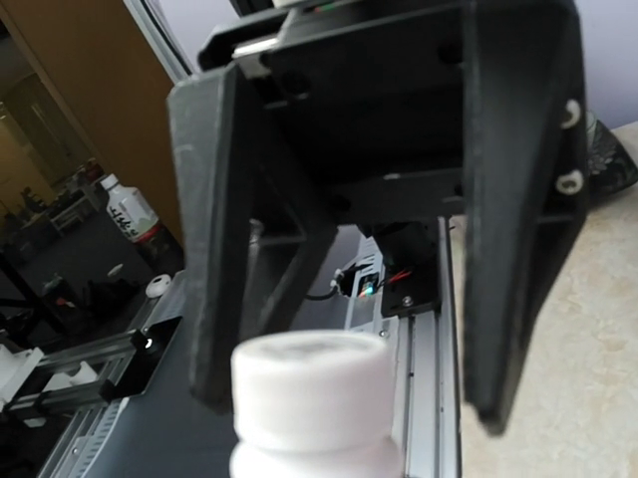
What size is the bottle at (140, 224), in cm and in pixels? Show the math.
Actual size: about 22.6 cm
Endpoints: (106, 178), (175, 272)
Apparent size = sqrt((175 - 106)^2 + (272 - 178)^2) = 117 px
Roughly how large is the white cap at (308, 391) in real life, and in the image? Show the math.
Actual size: about 2.4 cm
Endpoints: (233, 394), (393, 388)
Apparent size = sqrt((393 - 233)^2 + (394 - 388)^2) = 160 px
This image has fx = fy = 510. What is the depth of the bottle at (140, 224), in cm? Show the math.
Distance = focal length * actual size / apparent size = 510 * 22.6 / 117 = 98.5 cm
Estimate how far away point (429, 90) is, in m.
0.12
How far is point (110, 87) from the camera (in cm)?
140.4
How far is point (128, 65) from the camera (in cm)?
137.2
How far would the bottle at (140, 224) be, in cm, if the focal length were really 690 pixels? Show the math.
Distance = focal length * actual size / apparent size = 690 * 22.6 / 117 = 133.3 cm
